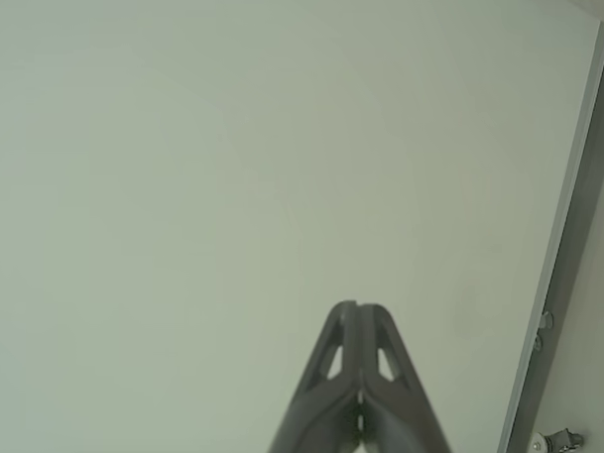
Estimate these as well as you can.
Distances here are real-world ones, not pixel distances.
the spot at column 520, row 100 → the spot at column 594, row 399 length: 506 millimeters
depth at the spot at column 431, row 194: 754 millimeters
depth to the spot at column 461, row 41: 672 millimeters
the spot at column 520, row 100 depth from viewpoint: 697 millimeters
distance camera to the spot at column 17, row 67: 698 millimeters
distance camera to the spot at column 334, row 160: 738 millimeters
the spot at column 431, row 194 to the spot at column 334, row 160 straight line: 162 millimeters
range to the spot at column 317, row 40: 679 millimeters
